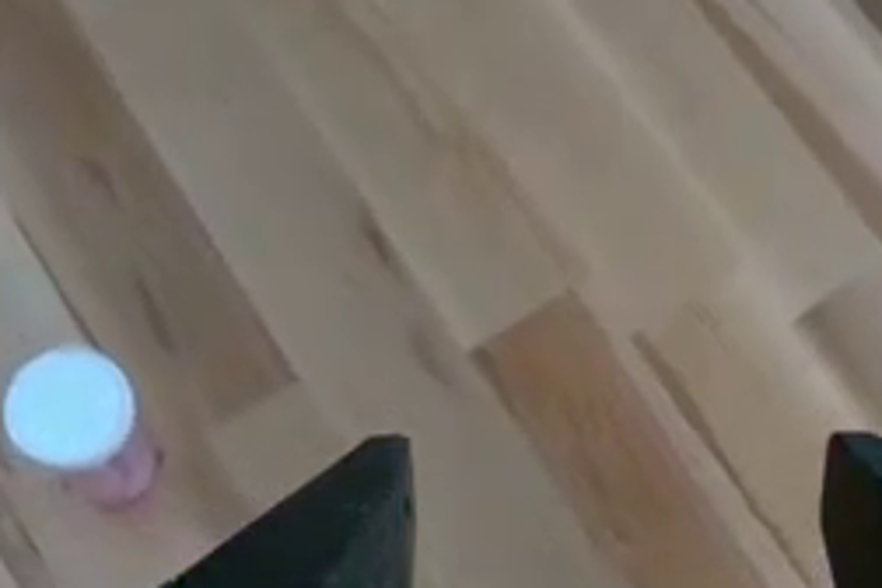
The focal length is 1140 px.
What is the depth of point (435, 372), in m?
0.33
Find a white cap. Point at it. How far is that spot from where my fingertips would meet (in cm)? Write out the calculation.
Where the fingertips would meet: at (641, 478), depth: about 10.9 cm
White cap: at (68, 404), depth: about 24.3 cm
Ahead = object depth - fingertip depth = 24.3 - 10.9 = 13.4 cm
Right of the fingertips: about -11.0 cm
Down from the fingertips: about 0.7 cm
Distance = sqrt(ahead^2 + right^2 + down^2) = sqrt(13.4^2 + (-11.0)^2 + 0.7^2) = 17.4 cm
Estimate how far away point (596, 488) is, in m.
0.32
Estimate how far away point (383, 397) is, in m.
0.32
